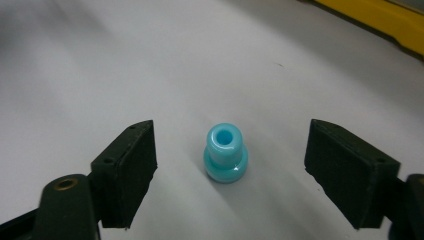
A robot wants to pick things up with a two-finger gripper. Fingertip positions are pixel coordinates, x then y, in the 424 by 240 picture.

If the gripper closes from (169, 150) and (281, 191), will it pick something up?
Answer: Yes

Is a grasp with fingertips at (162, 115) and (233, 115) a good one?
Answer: No

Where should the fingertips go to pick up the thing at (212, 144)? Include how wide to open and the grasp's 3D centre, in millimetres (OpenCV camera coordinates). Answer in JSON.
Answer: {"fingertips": [[185, 165], [267, 160]], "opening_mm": 47, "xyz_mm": [8, 25, 126]}

